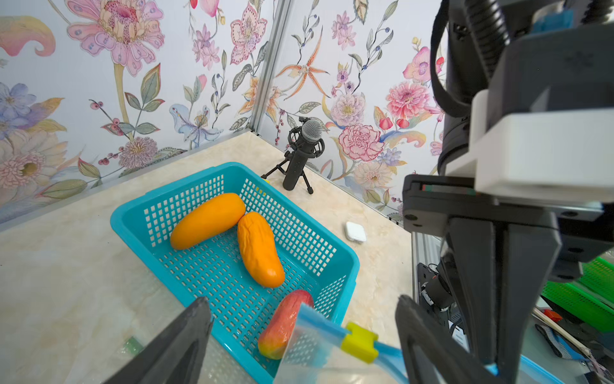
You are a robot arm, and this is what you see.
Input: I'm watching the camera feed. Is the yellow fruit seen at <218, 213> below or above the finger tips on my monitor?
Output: above
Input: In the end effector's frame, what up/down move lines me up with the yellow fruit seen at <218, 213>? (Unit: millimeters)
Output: 140 down
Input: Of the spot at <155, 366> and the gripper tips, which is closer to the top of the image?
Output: the gripper tips
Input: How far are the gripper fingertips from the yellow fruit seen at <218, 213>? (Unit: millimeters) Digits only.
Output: 355
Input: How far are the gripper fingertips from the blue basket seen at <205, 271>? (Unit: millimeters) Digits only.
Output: 359
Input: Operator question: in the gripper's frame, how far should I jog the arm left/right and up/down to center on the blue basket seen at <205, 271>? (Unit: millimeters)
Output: 179 left, then 217 down
